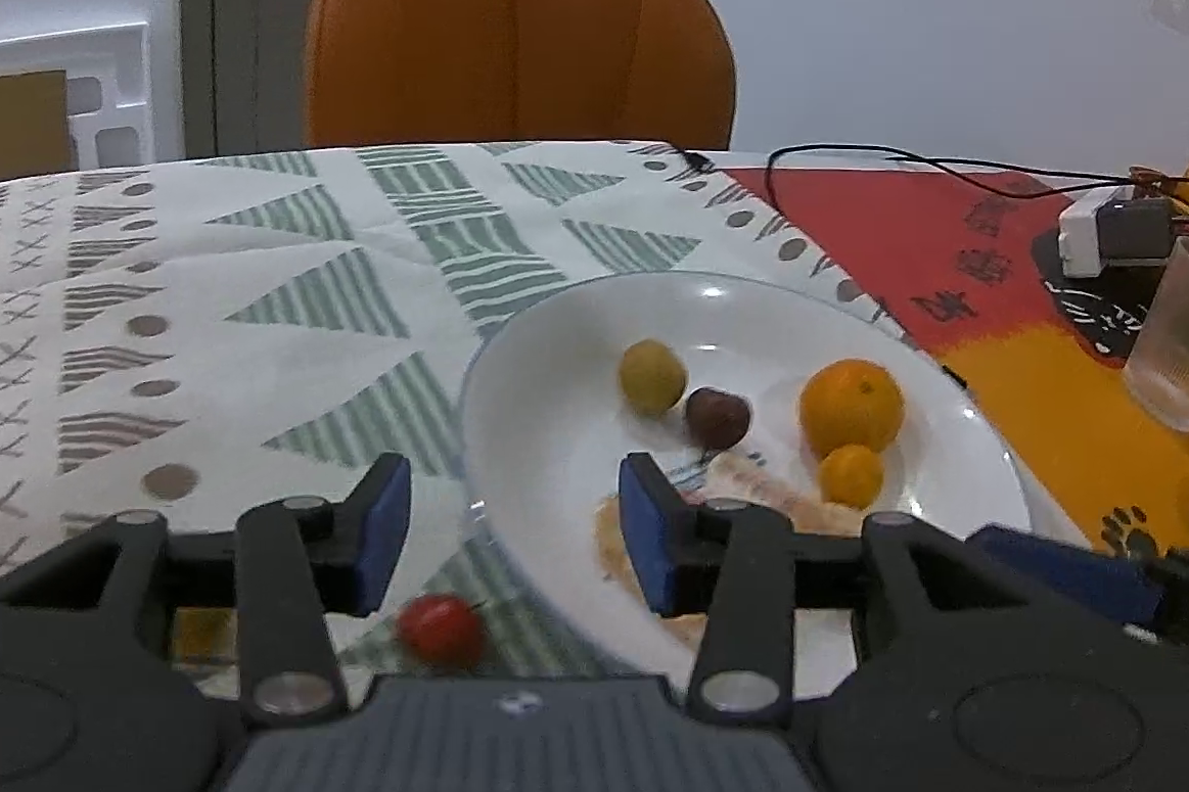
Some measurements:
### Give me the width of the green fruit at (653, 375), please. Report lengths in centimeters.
About 2.8 centimeters

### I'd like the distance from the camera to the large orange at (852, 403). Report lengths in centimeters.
About 26.3 centimeters

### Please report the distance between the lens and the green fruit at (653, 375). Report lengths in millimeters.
About 282 millimeters

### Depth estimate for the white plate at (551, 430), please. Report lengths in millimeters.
About 266 millimeters

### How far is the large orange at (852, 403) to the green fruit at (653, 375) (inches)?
About 3.0 inches

